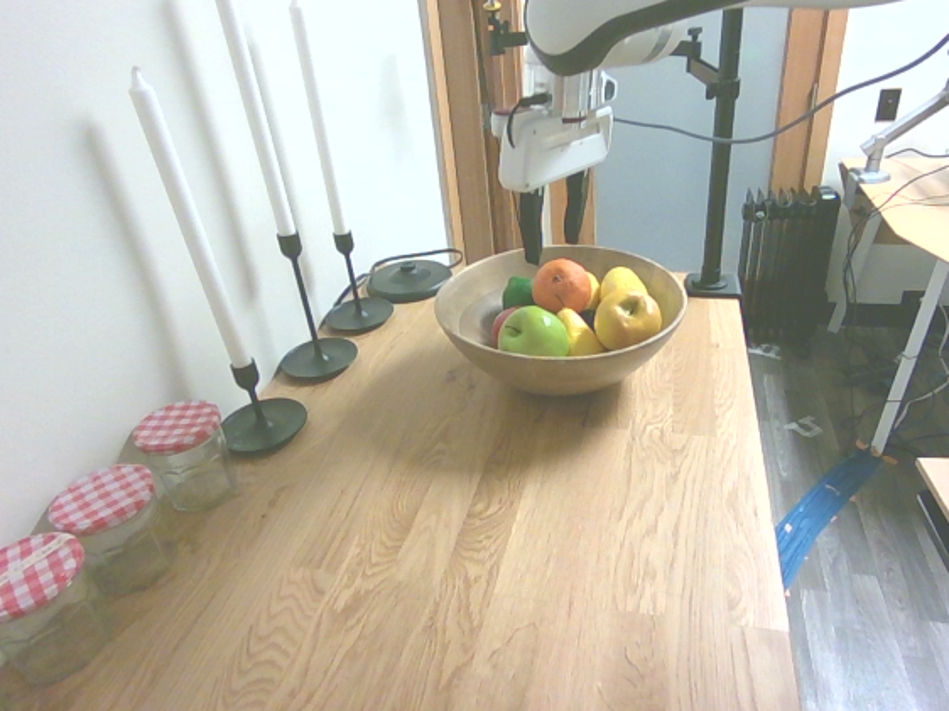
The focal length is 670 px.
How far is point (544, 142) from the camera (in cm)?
72.2
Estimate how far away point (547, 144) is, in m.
0.728
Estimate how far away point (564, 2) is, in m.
0.561
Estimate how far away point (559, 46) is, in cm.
58.1
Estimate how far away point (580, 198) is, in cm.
83.5
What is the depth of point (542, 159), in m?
0.723
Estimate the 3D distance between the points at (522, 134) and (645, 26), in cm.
18.4
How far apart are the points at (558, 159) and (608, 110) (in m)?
0.111
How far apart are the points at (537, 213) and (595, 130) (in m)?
0.140
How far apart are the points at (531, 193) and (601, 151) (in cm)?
14.6
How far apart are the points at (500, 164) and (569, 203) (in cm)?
15.8
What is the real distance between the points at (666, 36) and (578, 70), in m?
0.106
